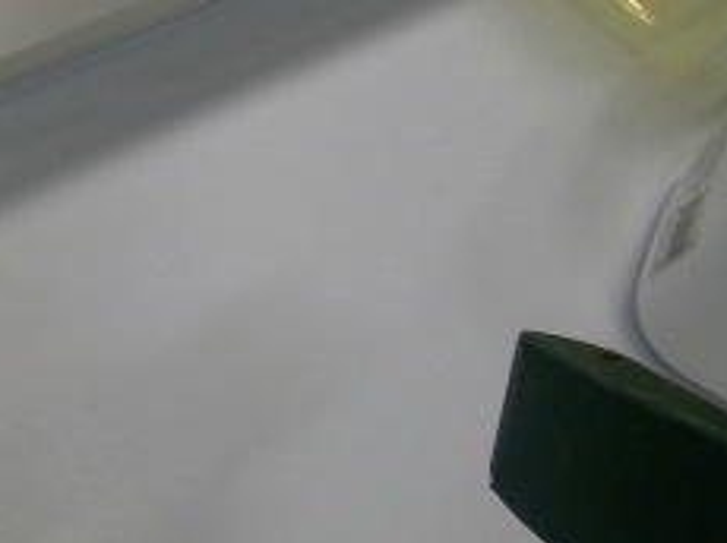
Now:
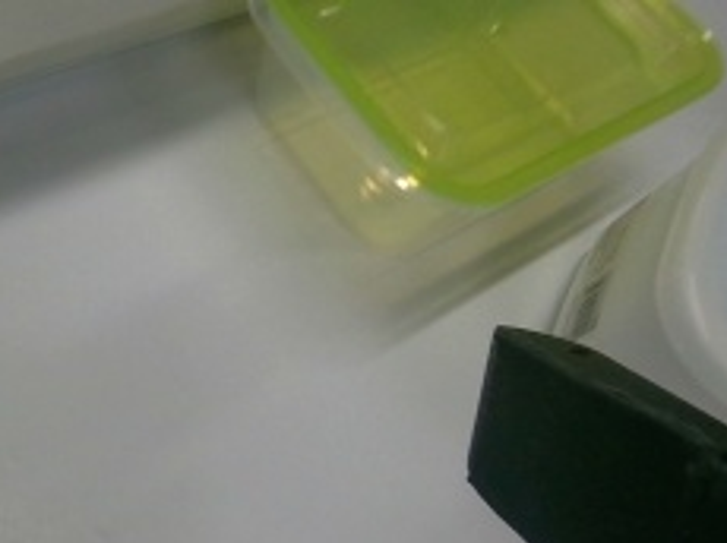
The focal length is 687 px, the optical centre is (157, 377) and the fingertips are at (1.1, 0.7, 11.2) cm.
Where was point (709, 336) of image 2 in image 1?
out of view
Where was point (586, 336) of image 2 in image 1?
[683, 256]
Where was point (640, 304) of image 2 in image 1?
out of view
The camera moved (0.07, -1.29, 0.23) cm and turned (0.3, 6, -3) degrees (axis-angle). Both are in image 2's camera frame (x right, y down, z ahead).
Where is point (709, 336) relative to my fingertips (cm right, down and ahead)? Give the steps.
Match in image 1: out of view, so can't triangulate
Depth by eye: about 16.6 cm
Right of the camera: about 13.5 cm
Down from the camera: about -1.0 cm
From the fingertips = (right, down, depth) - fingertips = (13.5, -1.0, 16.6) - (1.1, 0.7, 11.2) = (12.4, -1.7, 5.4) cm
Between the fingers? no
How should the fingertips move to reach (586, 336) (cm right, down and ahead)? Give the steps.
Match in image 1: (683, 256)
Lens distortion: small
With the camera's turn undone = (683, 256) rotated by (-0.3, -6, 3) degrees = (582, 292)
Disparity in y = 292 - 336 = -44 px
Pixels from centre = 292 - 377 = -85 px
Depth = (focal length * move down - pixels from centre * move ahead) / disparity = (687 * (-1.29) - (-85) * 0.23) / (-44) = (-886.23 - (-19.55)) / (-44) = -866.68 / (-44) = 19.7 cm
Right of the camera = (x - centre x) * depth / focal length = (586 - 157) * 19.7 / 687 = 12.3 cm
Down from the camera = (y - centre y) * depth / focal length = (336 - 377) * 19.7 / 687 = -1.2 cm
From the fingertips = (right, down, depth) - fingertips = (12.3, -1.2, 19.7) - (1.1, 0.7, 11.2) = (11.2, -1.9, 8.5) cm
Between the fingers? no
